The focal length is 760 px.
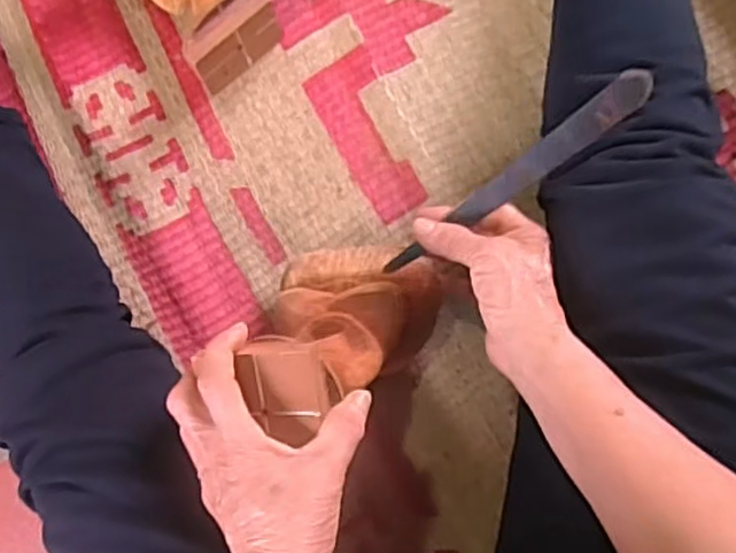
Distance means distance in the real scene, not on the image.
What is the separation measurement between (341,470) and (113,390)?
0.169m

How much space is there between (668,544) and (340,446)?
0.163 meters

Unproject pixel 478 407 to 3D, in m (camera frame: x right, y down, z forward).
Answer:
(0.082, 0.100, 0.597)

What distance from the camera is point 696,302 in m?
0.447

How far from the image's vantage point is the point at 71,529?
452mm

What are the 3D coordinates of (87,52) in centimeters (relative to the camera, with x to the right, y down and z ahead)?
(-23.7, -18.9, 61.7)

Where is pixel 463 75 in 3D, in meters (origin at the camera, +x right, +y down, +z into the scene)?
(0.075, -0.162, 0.627)

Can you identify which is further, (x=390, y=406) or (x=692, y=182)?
(x=390, y=406)

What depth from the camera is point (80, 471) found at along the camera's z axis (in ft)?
1.481

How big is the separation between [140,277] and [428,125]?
10.44 inches

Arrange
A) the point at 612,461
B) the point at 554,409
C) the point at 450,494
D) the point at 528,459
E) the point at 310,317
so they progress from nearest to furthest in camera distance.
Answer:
the point at 612,461 < the point at 554,409 < the point at 528,459 < the point at 310,317 < the point at 450,494

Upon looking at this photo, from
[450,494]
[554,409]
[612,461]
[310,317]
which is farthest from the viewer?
[450,494]

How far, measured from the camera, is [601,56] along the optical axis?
544 mm

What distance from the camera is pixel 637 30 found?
21.20 inches

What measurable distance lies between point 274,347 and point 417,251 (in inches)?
5.39

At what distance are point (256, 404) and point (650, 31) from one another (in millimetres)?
361

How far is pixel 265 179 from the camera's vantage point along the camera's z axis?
2.032ft

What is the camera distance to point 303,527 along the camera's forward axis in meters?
0.399

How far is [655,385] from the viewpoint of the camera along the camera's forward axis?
1.430 feet

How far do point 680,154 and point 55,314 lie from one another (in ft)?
1.346

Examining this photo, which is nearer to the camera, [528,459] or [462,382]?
[528,459]

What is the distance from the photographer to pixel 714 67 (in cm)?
61.5

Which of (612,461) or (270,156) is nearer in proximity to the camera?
(612,461)
